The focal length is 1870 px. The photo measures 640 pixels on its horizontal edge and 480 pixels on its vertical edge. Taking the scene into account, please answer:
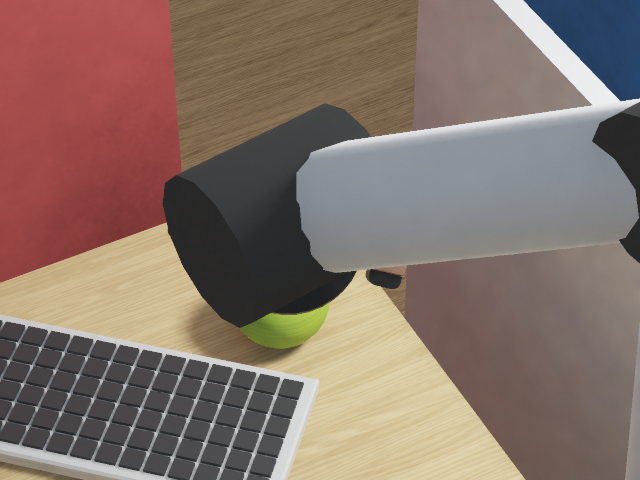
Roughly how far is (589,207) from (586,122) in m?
0.032

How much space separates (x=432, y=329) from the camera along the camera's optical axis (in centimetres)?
179.2

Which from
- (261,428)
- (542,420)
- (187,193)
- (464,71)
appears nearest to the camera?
(187,193)

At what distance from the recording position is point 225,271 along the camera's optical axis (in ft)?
2.459

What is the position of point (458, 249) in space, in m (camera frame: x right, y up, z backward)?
(0.053, -0.004, -0.719)

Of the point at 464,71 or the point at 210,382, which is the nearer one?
the point at 210,382

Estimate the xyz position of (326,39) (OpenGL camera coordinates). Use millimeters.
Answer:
(10, 319, -2974)

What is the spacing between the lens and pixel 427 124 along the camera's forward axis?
1.637 metres

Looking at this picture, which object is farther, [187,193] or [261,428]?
[261,428]

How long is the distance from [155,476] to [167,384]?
8.5 cm

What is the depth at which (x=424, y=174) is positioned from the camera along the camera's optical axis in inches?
28.03

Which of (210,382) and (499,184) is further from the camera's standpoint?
(210,382)

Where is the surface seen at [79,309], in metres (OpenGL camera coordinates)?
(-0.194, -0.056, -1.509)

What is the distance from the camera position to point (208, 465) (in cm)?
138.1

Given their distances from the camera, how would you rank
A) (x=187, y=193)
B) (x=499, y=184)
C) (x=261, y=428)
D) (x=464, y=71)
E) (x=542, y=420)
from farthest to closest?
(x=542, y=420) > (x=464, y=71) > (x=261, y=428) > (x=187, y=193) > (x=499, y=184)

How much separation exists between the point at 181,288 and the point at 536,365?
0.316m

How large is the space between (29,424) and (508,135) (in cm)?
78.4

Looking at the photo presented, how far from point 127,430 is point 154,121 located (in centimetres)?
58.0

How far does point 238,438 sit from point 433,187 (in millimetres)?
713

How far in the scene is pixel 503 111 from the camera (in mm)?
1492

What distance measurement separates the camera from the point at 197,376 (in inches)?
56.56

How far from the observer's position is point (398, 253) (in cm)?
73.0

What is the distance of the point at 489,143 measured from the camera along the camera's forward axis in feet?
2.306
